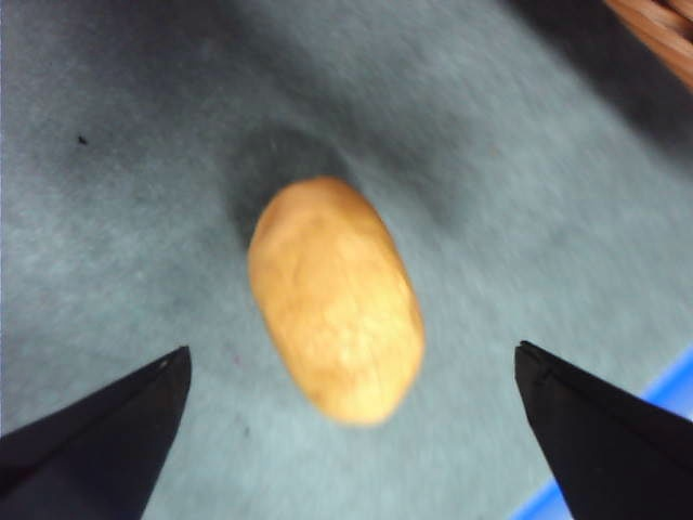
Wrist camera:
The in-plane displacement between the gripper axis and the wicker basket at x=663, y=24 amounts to 10.4 centimetres right and 8.8 centimetres up.
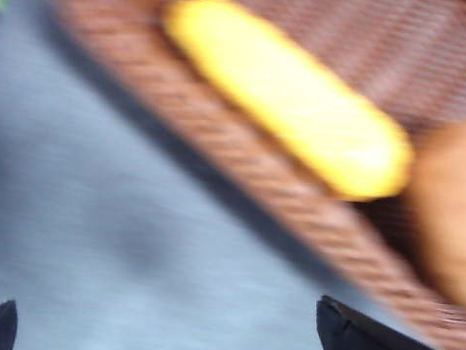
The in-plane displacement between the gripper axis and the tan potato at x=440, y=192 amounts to 14.8 centimetres right and 0.2 centimetres up.
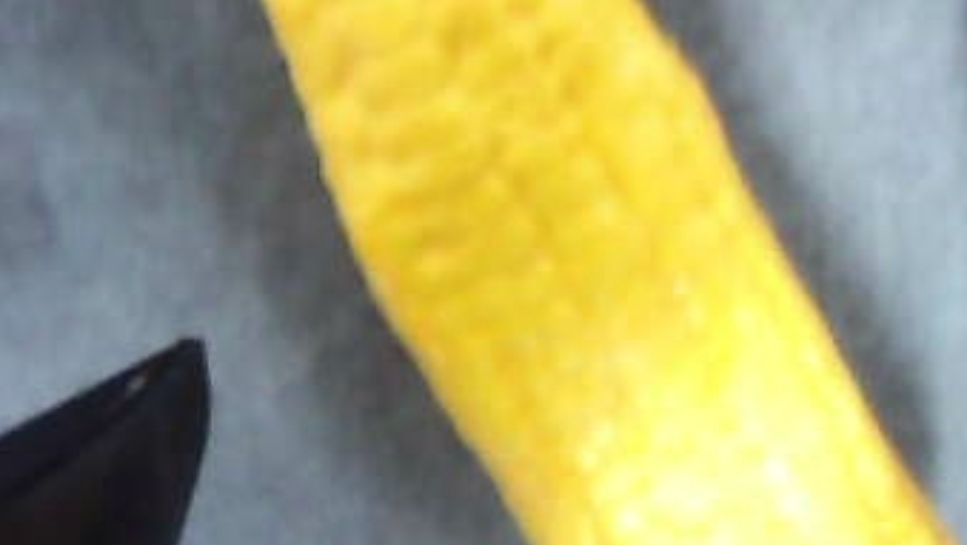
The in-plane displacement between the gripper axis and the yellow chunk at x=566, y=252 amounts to 0.8 centimetres left and 1.4 centimetres up.
